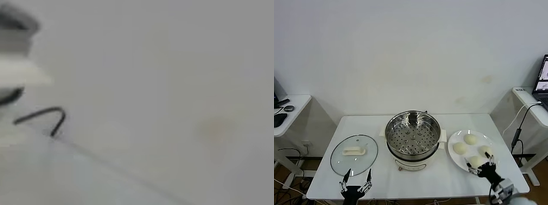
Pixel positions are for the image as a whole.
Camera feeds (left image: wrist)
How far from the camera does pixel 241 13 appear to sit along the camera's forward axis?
60.1 cm

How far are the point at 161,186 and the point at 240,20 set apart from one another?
0.965ft

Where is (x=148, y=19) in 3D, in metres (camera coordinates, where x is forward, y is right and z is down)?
(0.638, 0.016, -0.129)

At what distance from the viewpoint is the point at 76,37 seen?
2.195 feet

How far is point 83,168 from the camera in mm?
646

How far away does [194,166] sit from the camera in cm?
66.0

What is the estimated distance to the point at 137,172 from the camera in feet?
2.248

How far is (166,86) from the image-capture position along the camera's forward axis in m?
0.645

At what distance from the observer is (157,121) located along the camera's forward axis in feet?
2.162

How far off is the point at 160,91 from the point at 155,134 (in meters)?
0.072

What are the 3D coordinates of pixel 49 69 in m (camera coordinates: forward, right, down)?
(0.686, -0.155, -0.058)

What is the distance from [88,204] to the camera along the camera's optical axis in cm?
54.6

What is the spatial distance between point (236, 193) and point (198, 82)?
0.194 m

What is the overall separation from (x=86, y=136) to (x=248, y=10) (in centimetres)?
32.9

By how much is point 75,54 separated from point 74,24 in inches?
2.00

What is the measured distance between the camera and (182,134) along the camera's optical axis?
2.145 feet

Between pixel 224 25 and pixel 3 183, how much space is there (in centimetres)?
39.2

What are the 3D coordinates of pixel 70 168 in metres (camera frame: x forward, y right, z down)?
(0.626, -0.109, 0.108)
